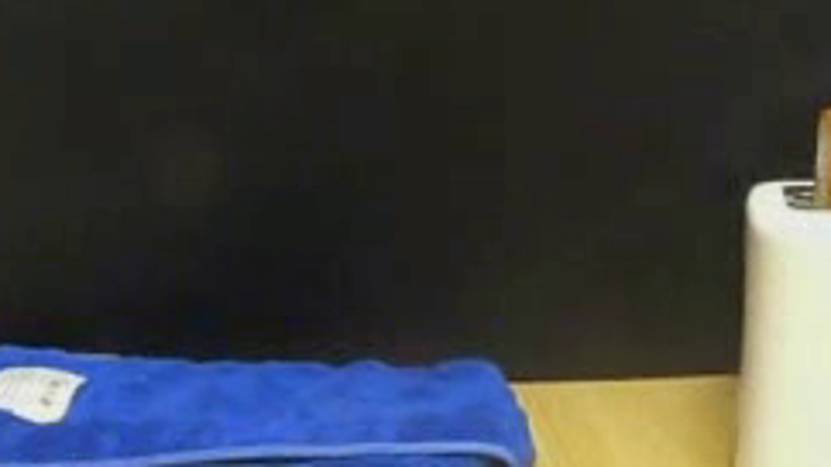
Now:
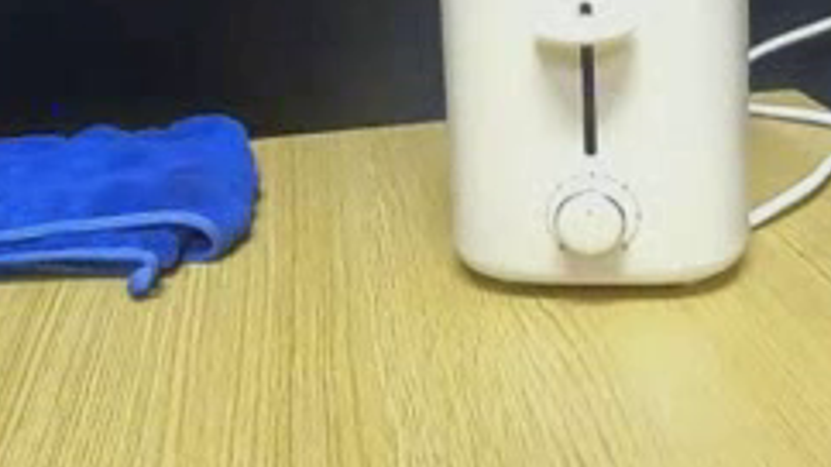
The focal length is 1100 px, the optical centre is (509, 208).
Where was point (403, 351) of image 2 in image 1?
out of view
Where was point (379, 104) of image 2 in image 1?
[611, 361]
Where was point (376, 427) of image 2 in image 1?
out of view
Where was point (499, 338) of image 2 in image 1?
out of view
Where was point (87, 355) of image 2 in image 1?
out of view
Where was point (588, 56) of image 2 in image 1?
out of view
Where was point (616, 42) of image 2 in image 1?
out of view
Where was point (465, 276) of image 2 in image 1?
out of view
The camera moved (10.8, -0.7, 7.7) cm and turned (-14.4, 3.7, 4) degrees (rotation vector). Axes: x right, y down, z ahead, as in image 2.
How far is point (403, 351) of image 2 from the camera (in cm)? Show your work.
Match in image 1: out of view, so can't triangulate
Depth by eye ≈ 40.3 cm
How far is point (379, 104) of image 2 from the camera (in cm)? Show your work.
Match in image 1: (611, 361)
Lens distortion: too large to triangulate
Depth by eye ≈ 66.4 cm
